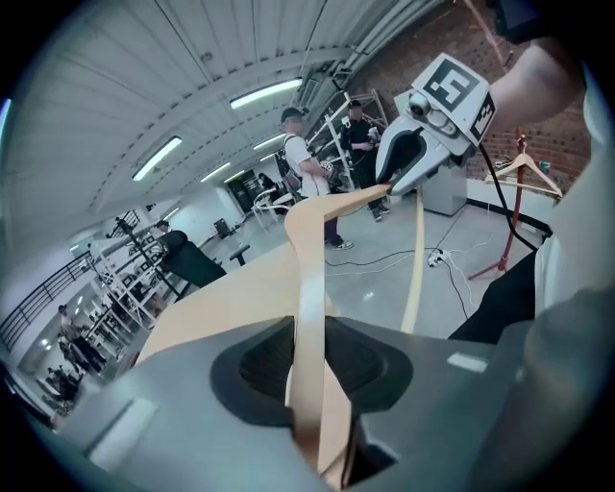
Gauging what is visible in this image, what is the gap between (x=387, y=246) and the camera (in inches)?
59.97

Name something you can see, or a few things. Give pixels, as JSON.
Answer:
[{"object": "hall", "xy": [306, 178]}, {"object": "red stand", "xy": [518, 198]}]

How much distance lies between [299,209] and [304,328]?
0.112m

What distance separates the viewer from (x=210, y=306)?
0.520m

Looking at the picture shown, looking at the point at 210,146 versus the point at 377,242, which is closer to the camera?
the point at 377,242

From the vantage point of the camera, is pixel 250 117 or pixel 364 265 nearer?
pixel 364 265

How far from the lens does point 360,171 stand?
1.859 meters

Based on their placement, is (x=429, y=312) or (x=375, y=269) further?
(x=375, y=269)

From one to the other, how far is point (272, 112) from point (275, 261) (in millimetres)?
4479

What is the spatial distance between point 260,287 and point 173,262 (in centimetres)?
79.7

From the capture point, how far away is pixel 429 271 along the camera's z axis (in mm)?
1019

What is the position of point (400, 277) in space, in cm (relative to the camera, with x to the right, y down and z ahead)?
(81.7, 28.7, 113.2)

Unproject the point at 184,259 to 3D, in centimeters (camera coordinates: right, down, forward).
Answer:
(-92.0, 11.6, 89.8)

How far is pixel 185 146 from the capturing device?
7.848ft

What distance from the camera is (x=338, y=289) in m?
1.339

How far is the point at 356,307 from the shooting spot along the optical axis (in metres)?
1.107

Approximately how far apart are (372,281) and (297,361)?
1.332m

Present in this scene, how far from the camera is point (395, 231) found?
168.1cm
